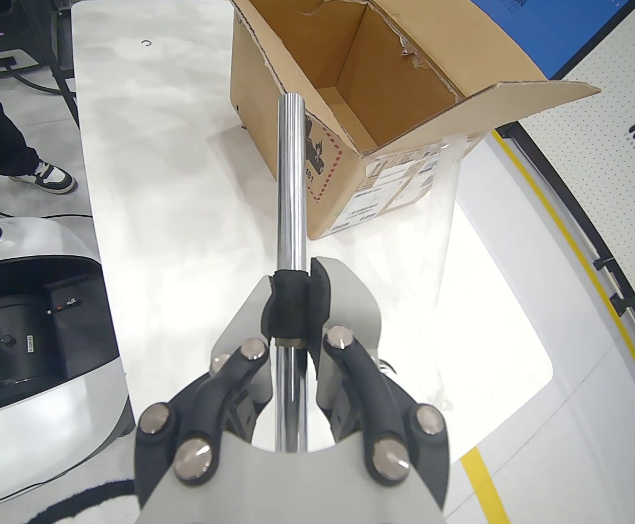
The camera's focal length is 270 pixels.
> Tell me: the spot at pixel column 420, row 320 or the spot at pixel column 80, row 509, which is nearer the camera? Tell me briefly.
Closer: the spot at pixel column 420, row 320
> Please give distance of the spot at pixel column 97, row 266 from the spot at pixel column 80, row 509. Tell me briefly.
roughly 26.8 inches
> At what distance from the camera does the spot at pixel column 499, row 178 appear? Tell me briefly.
Close to 67.6 inches.
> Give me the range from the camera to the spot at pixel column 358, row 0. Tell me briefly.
16.1 inches or so.
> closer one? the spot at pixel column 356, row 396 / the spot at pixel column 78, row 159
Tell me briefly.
The spot at pixel column 356, row 396, it seems.
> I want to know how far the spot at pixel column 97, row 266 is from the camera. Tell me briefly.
Looks like 24.9 inches.
